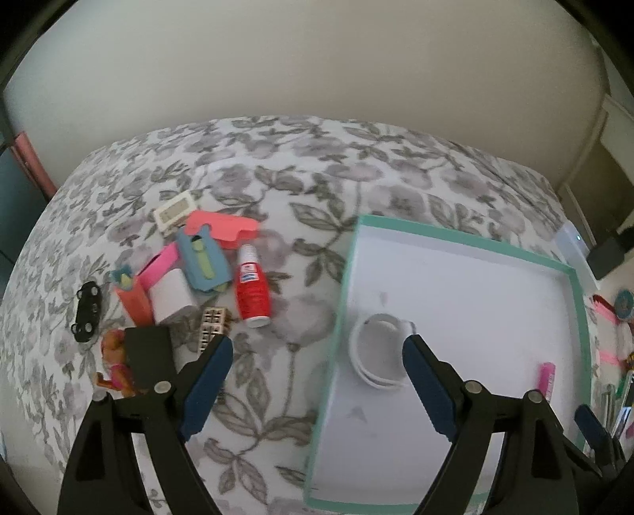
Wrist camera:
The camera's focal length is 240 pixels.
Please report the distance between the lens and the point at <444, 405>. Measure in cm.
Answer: 6.6
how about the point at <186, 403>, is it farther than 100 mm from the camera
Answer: No
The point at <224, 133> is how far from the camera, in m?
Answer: 0.359
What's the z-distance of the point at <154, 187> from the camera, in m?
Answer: 0.300
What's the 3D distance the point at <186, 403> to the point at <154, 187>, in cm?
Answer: 35.9
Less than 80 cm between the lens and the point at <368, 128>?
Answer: Yes
